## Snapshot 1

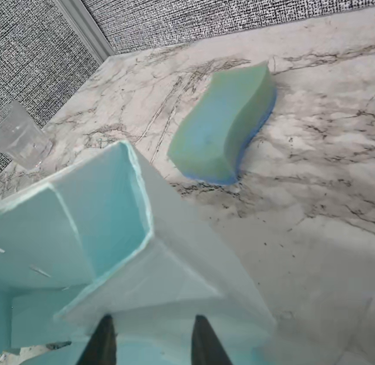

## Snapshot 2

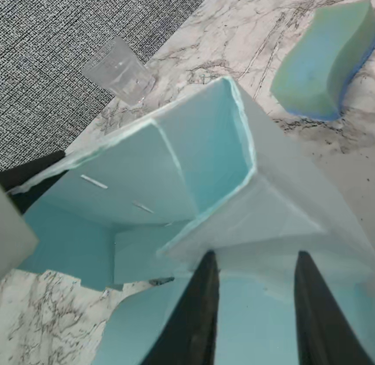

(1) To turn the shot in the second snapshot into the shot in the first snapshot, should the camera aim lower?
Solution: no
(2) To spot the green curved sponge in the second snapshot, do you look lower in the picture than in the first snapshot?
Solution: no
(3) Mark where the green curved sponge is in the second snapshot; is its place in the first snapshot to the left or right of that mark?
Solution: left
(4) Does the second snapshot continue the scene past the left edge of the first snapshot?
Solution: yes
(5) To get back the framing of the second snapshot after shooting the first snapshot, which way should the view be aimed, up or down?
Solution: down
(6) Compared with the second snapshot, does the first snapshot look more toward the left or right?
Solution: right
